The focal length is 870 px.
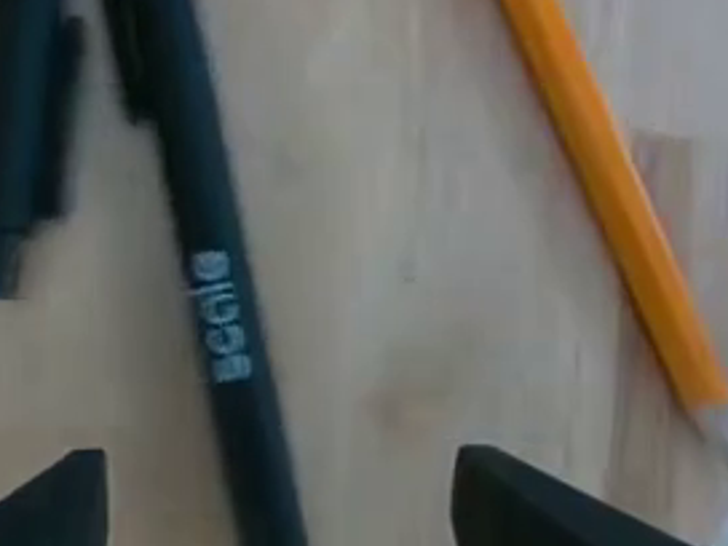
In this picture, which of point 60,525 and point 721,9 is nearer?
point 60,525

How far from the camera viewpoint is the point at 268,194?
0.132 meters

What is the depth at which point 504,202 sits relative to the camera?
5.57 inches

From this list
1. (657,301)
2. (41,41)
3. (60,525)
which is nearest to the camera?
(60,525)

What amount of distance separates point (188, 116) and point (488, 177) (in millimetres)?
47

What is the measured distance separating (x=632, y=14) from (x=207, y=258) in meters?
0.080

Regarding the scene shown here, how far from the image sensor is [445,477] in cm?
13.4

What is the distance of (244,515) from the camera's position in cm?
12.2

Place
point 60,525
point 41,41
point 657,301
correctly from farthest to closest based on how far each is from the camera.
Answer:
point 657,301 → point 41,41 → point 60,525

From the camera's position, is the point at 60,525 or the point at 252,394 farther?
the point at 252,394

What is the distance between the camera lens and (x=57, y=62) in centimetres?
12.3

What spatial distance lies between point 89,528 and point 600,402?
0.281 feet

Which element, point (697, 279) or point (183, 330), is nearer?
point (183, 330)

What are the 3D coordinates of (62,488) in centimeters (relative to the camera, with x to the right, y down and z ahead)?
(-3.1, 2.2, 8.5)

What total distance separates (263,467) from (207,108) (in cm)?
5.2

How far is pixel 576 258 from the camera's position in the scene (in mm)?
144

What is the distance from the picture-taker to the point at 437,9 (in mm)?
142

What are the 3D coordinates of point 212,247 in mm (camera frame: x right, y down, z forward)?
(-22, -4, 122)

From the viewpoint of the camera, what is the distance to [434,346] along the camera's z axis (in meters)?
0.136

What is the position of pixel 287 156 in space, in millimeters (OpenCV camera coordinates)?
(-12, -17, 134)

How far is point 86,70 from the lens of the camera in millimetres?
127

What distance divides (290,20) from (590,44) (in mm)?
48
